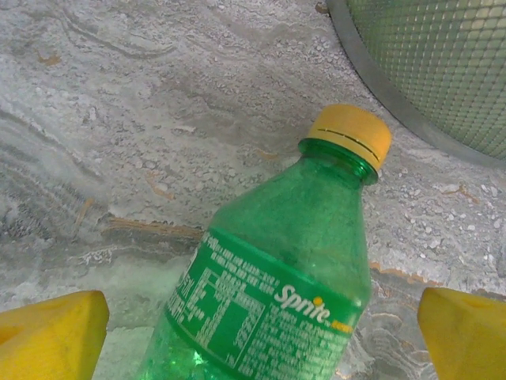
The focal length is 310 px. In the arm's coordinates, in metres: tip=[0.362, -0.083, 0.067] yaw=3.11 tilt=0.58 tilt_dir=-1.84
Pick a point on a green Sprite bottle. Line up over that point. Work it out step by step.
Green Sprite bottle: at (276, 294)
Going straight down, the gripper lands at: (261, 307)
Error right in the picture ≈ 0.002 m
Error up in the picture ≈ 0.006 m
Picture right, in the arm's axes = (cos(yaw), sin(yaw)) = (cos(3.11), sin(3.11)) = (-1.000, 0.032)
Picture up, in the arm's axes = (-sin(yaw), cos(yaw)) = (-0.032, -1.000)
Move = error right × picture right + error up × picture up = 0.002 × (-1.000, 0.032) + 0.006 × (-0.032, -1.000) = (-0.002, -0.006) m
Goal = tip + move = (0.362, -0.083) + (-0.002, -0.006) = (0.360, -0.089) m
Length of the move = √((-0.002)² + (-0.006)²) = 0.006 m
Lined up before the move (within 0.02 m)? 0.006 < 0.02, so yes
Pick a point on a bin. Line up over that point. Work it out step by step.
Bin: at (443, 63)
Going straight down, the gripper lands at: (261, 307)
Error right in the picture ≈ 0.064 m
Error up in the picture ≈ 0.080 m
Picture right, in the arm's axes = (cos(yaw), sin(yaw)) = (cos(3.11), sin(3.11)) = (-1.000, 0.032)
Picture up, in the arm's axes = (-sin(yaw), cos(yaw)) = (-0.032, -1.000)
Move = error right × picture right + error up × picture up = 0.064 × (-1.000, 0.032) + 0.080 × (-0.032, -1.000) = (-0.067, -0.078) m
Goal = tip + move = (0.362, -0.083) + (-0.067, -0.078) = (0.295, -0.161) m
Length of the move = √((-0.067)² + (-0.078)²) = 0.103 m
Lined up before the move (within 0.02 m)? 0.103 ≥ 0.02, so no
